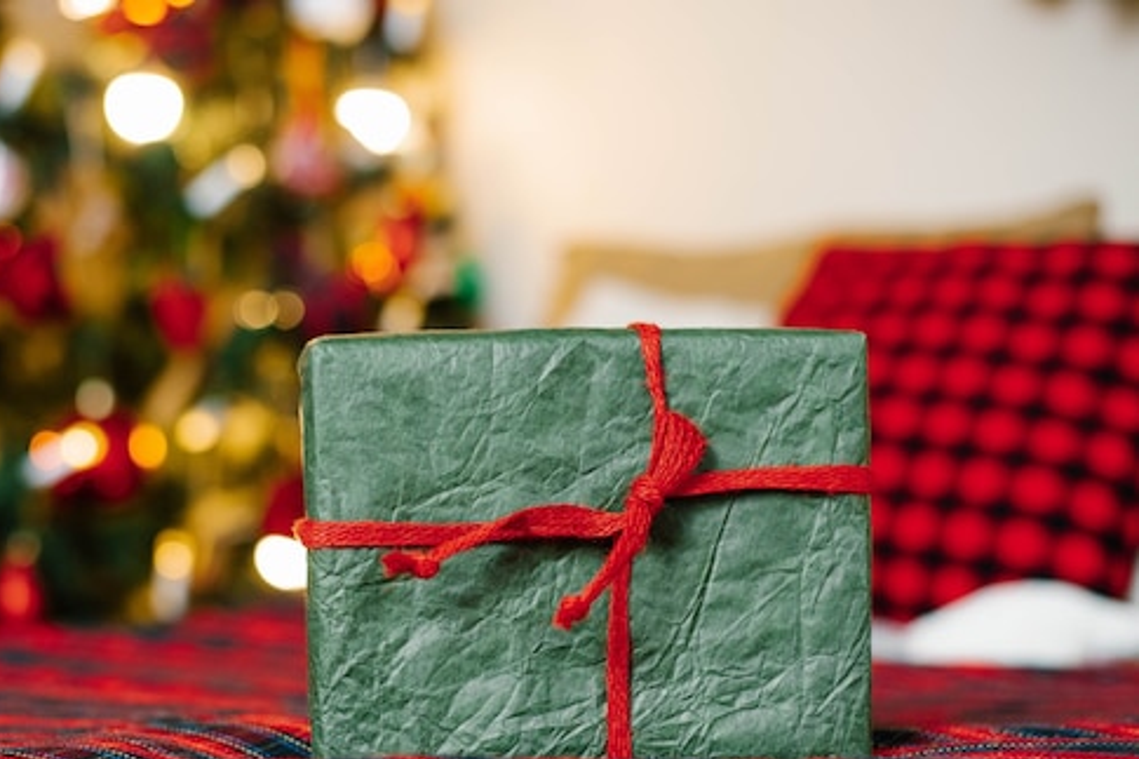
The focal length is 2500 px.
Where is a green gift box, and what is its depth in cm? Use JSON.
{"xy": [590, 541], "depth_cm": 86.4}
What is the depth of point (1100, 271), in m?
1.237
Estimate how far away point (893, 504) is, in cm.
122.7
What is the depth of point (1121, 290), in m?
1.224
